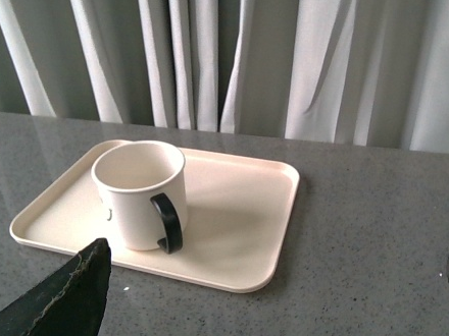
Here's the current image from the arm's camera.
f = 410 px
(1) How far is the mug from my fingertips? Give it in inches. Leave out the unit.
Solution: 15.3
